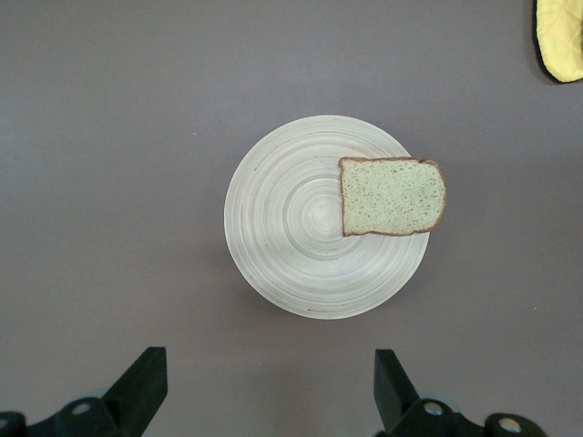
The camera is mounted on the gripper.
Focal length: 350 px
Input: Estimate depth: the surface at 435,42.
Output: 496 millimeters
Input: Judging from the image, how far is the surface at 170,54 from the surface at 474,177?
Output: 481 millimeters
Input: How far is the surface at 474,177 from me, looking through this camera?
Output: 524 millimeters
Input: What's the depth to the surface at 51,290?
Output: 569 millimeters
